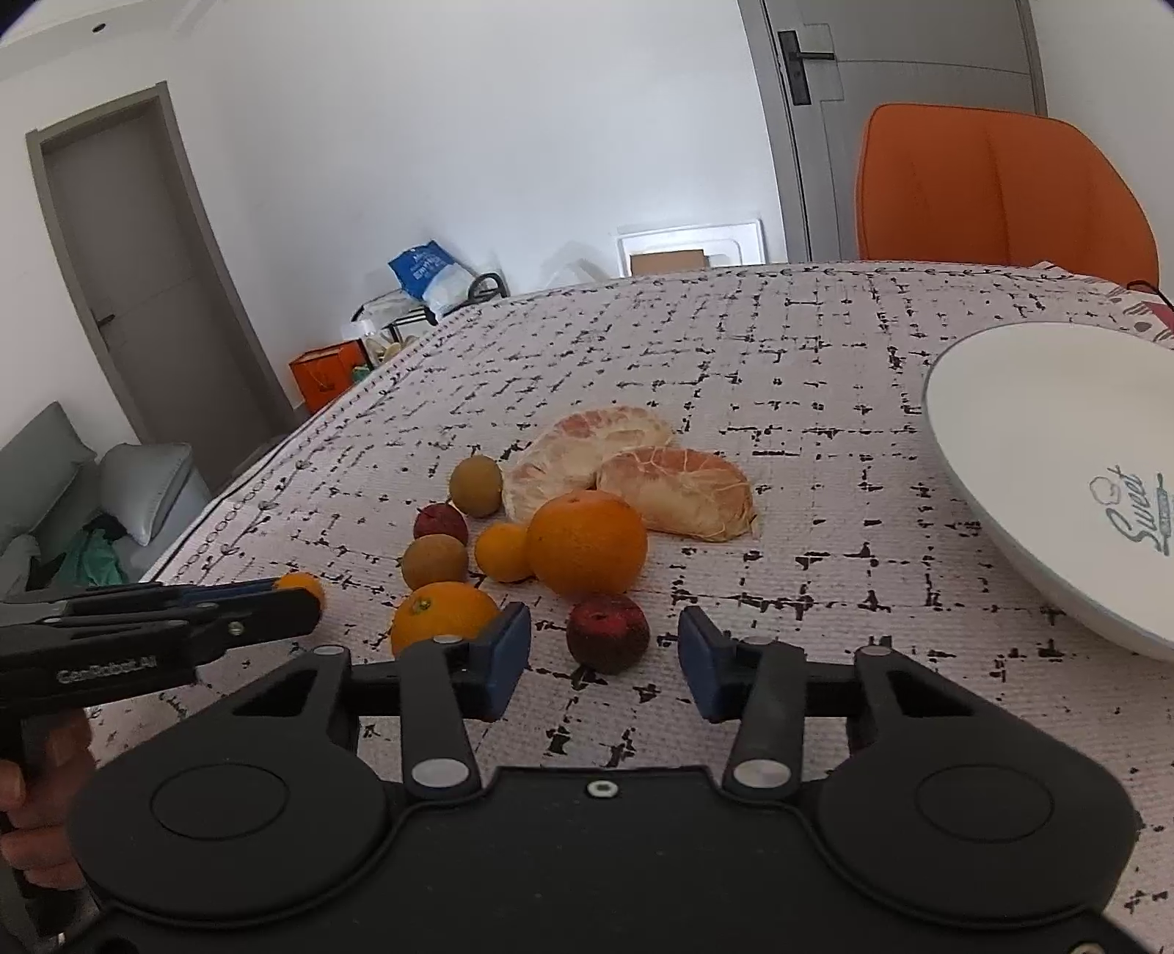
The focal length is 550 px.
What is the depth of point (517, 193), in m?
1.692
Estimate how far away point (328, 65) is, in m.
1.480
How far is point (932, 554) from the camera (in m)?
0.169
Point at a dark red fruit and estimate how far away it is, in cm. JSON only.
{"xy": [607, 633], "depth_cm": 16.2}
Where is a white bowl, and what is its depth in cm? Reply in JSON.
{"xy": [1028, 412], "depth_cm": 19.2}
